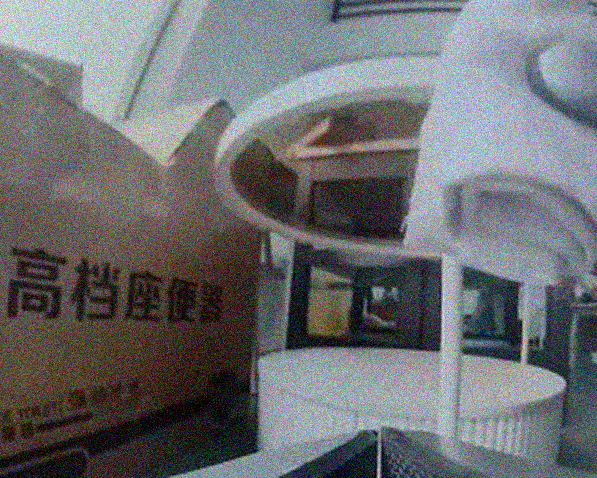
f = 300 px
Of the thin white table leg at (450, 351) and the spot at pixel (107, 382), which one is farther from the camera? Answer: The spot at pixel (107, 382)
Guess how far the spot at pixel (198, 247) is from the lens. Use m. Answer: 0.580 meters
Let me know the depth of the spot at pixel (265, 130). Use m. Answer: 0.294 meters
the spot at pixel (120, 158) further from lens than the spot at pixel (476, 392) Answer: Yes
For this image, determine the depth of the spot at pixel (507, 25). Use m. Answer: 0.089 meters
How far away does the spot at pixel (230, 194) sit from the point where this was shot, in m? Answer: 0.475 meters
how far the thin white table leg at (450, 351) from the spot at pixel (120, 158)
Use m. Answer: 0.472 meters
